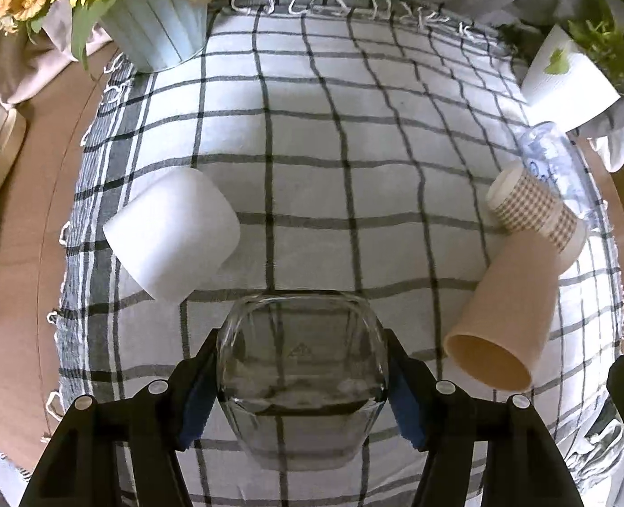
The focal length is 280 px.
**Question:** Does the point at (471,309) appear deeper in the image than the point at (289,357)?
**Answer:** yes

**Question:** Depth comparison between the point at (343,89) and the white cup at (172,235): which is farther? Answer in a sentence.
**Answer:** Measured from the camera, the farther of the point at (343,89) and the white cup at (172,235) is the point at (343,89).

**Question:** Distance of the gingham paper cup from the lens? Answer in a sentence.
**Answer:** The z-distance from the camera to the gingham paper cup is 0.168 meters.

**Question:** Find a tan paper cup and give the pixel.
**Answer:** (507,313)

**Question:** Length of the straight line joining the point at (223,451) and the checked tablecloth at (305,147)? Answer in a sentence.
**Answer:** The point at (223,451) and the checked tablecloth at (305,147) sit about 0.241 meters from each other.

